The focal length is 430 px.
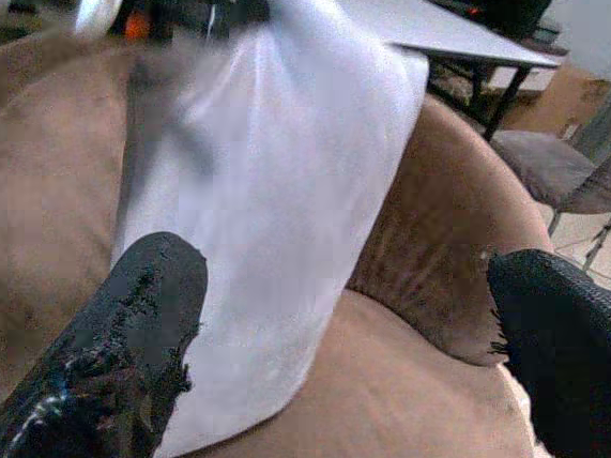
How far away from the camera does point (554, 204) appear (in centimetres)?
129.6

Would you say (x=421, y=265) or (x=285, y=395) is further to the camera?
(x=421, y=265)

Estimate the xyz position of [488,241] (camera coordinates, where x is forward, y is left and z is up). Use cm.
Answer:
(64.2, -27.0, -1.9)

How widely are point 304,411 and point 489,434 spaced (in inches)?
10.53

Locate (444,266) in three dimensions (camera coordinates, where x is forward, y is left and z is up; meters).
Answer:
(0.681, -0.217, -0.060)

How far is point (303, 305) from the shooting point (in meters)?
0.44

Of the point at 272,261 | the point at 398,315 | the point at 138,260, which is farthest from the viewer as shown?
the point at 398,315

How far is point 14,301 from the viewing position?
425 mm

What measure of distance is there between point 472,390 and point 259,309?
0.43 meters

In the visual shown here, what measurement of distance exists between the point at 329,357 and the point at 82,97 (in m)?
0.46

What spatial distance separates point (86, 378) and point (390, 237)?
683 mm

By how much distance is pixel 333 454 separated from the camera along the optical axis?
20.06 inches

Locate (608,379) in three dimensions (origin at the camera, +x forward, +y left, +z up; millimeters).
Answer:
(66, -46, -23)

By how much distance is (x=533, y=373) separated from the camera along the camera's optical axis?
0.281 ft

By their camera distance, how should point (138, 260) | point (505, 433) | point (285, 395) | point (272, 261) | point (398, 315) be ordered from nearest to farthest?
point (138, 260)
point (272, 261)
point (285, 395)
point (505, 433)
point (398, 315)

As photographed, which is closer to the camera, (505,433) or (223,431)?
(223,431)

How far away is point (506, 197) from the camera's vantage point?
65.4 centimetres

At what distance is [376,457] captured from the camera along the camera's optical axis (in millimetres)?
519

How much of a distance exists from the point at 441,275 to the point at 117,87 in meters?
0.53

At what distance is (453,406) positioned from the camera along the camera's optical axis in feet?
2.03

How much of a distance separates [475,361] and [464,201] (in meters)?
0.26

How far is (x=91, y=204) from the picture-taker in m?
0.49

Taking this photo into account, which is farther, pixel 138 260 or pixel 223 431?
pixel 223 431
